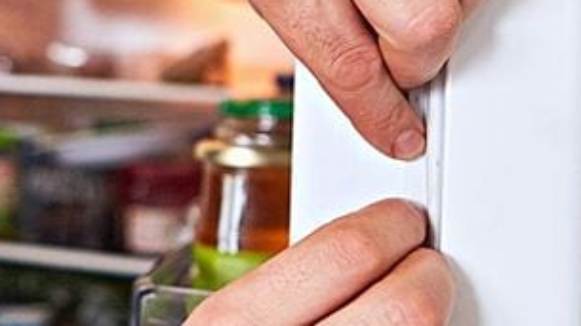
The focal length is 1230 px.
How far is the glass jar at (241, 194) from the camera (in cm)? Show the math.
Opposite edges: (232, 101), (222, 287)
Real size: about 8.5 cm
Size in the image = sqrt((232 - 222)^2 + (287 - 101)^2) = 186 px
Distance from the camera = focal length * real size / size in the image = 1230 * 8.5 / 186 = 56.2 cm
